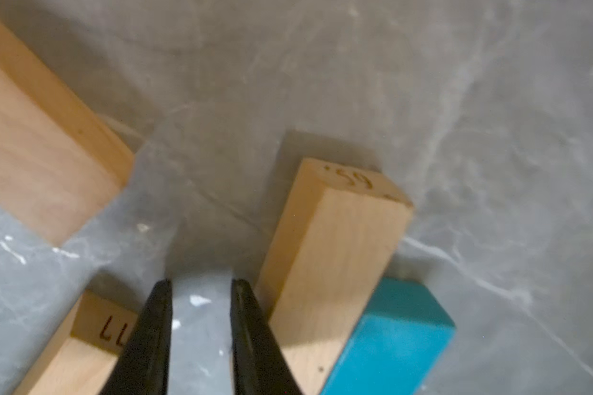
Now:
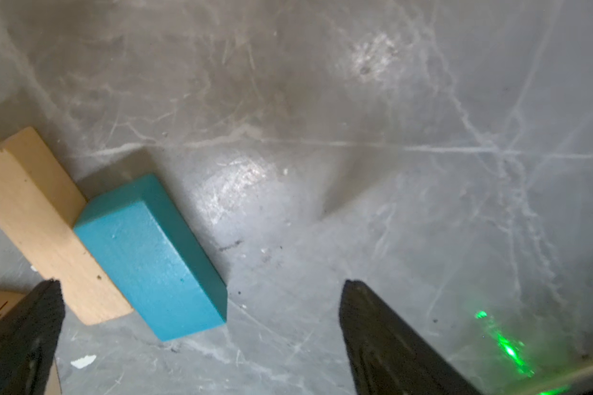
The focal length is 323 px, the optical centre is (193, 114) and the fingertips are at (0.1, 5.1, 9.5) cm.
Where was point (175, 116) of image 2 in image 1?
[496, 253]
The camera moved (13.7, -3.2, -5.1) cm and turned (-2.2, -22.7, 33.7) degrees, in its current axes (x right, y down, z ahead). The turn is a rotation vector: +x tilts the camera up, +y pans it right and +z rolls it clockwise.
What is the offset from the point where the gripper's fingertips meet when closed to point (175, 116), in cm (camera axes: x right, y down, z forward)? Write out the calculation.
Same point in image 1: (496, 253)
Lens distortion: small
Without the rotation = (496, 253) rotated by (2.2, 22.7, -33.7) degrees = (971, -58)
Parallax in x = 971 - 175 = 796 px
Pixels from centre = 971 - 193 = 778 px
Depth = (focal length · move right - pixels from centre · move ahead) / parallax = (323 · 13.7 - 778 · (-5.1)) / 796 = (4425.1 - (-3967.8)) / 796 = 8392.9 / 796 = 10.5 cm
Right of the camera = (x - centre x) · depth / focal length = (175 - 193) · 10.5 / 323 = -0.6 cm
Down from the camera = (y - centre y) · depth / focal length = (116 - 114) · 10.5 / 323 = 0.1 cm
From the fingertips = (right, down, depth) - fingertips = (-0.6, 0.1, 10.5) - (0.1, 5.1, 9.5) = (-0.7, -5.0, 1.0) cm
Between the fingers? no
